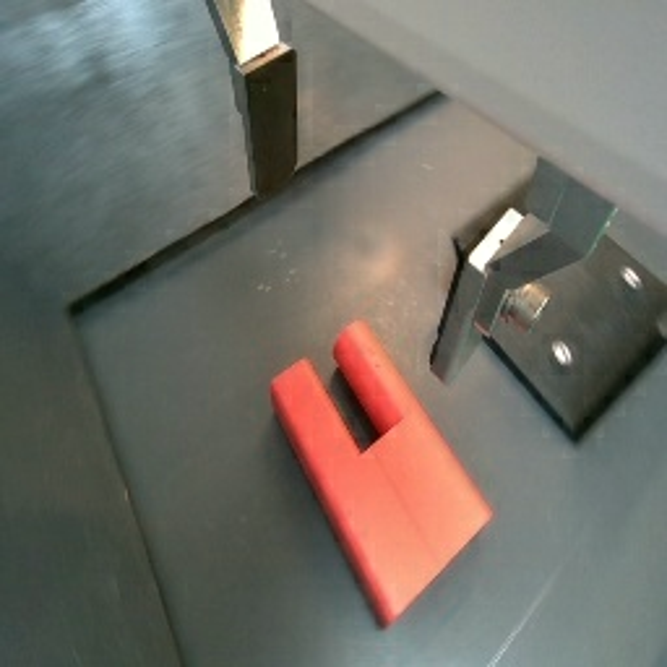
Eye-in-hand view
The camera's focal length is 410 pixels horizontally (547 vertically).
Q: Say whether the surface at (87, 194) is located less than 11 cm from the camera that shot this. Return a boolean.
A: false
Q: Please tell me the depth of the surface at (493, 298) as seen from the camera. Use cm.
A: 10.3 cm
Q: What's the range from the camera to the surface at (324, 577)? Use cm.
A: 19.2 cm
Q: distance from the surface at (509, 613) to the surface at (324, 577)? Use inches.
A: 3.4 in
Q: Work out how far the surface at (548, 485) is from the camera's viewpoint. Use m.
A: 0.213 m
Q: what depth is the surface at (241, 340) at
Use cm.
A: 25.0 cm
